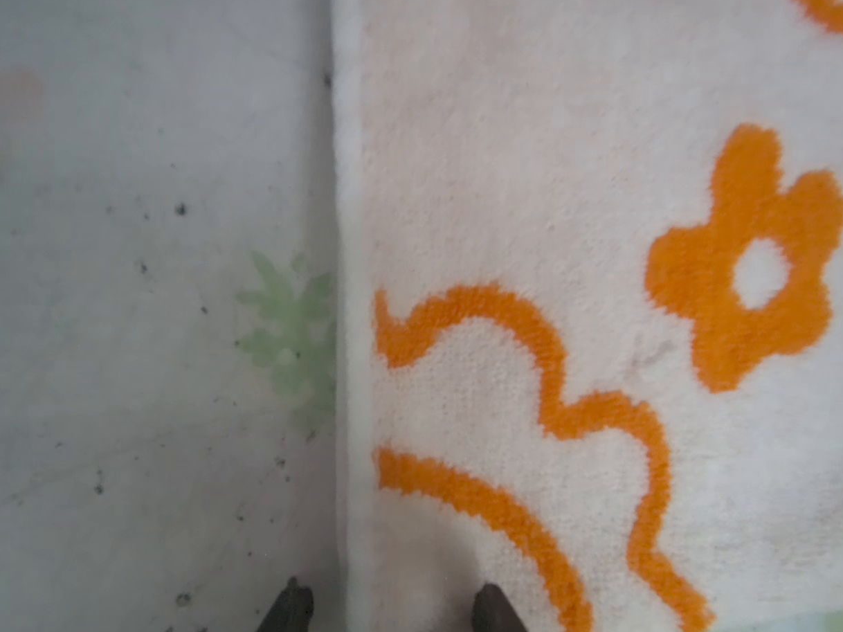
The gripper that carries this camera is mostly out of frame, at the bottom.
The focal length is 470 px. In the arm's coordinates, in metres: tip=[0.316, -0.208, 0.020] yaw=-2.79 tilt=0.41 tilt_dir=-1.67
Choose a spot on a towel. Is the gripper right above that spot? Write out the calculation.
Towel: pixel (706, 180)
Spot straight below the gripper: (384, 604)
Gap right in the image ≈ 0.062 m
Gap up in the image ≈ 0.082 m
Image right, in the arm's axes = (cos(yaw), sin(yaw)) = (cos(-2.79), sin(-2.79)) = (-0.939, -0.344)
Image up, in the arm's axes = (-sin(yaw), cos(yaw)) = (0.344, -0.939)
Move = gap right × image right + gap up × image up = 0.062 × (-0.939, -0.344) + 0.082 × (0.344, -0.939) = (-0.030, -0.098) m
Target = tip + move = (0.316, -0.208) + (-0.030, -0.098) = (0.286, -0.306) m
Distance to move = √((-0.030)² + (-0.098)²) = 0.102 m
Lined up (within 0.02 m)? 0.102 ≥ 0.02, so no
